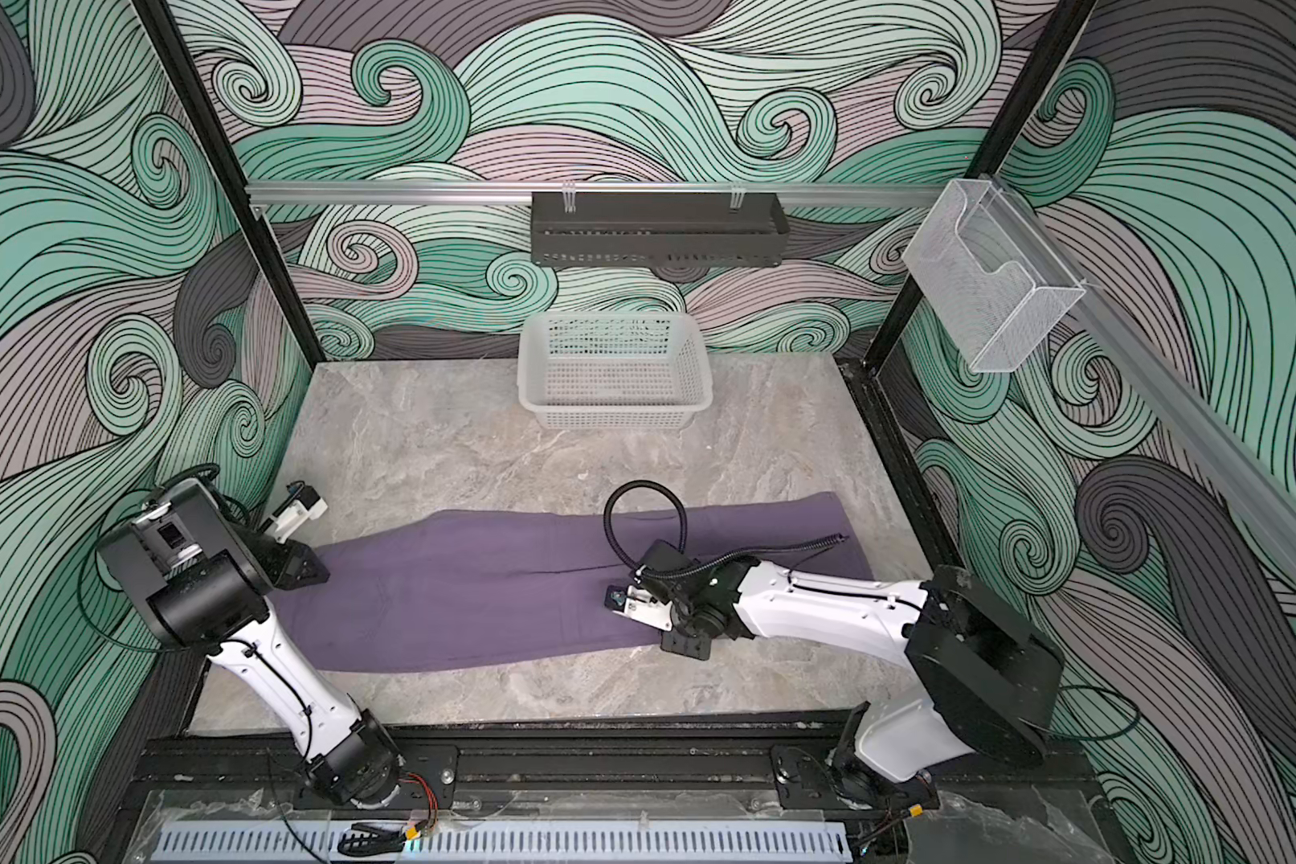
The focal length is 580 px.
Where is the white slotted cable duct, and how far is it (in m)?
(742, 848), 0.704 m
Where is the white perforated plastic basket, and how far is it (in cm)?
(574, 370), 121.9 cm
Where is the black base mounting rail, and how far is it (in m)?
(179, 778), 0.759 m
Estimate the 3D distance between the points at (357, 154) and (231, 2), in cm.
23.7
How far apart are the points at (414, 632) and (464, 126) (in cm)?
77.3
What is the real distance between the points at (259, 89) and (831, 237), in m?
0.965
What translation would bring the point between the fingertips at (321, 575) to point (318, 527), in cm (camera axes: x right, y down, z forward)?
-3.3, -6.3, 6.5
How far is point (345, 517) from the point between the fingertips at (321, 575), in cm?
11.2
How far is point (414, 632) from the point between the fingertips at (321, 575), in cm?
18.2
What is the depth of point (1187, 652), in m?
0.647
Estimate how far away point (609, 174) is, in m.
0.961
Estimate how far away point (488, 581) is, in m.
0.918
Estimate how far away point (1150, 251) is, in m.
0.686
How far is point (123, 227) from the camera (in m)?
0.743
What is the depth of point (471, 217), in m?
1.033
